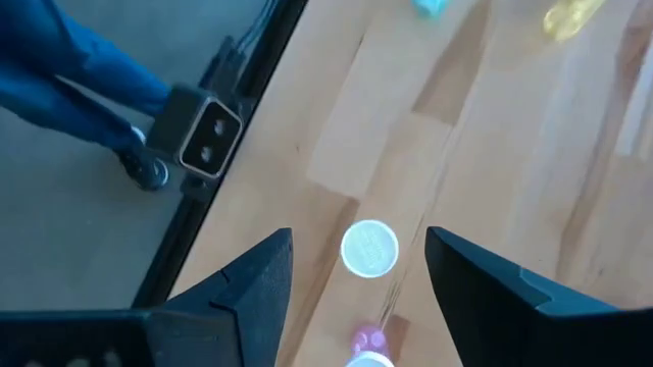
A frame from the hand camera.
- gap fingertips the yellow-green bottle: 221 mm
- gap fingertips the white cap at (370,244): 45 mm
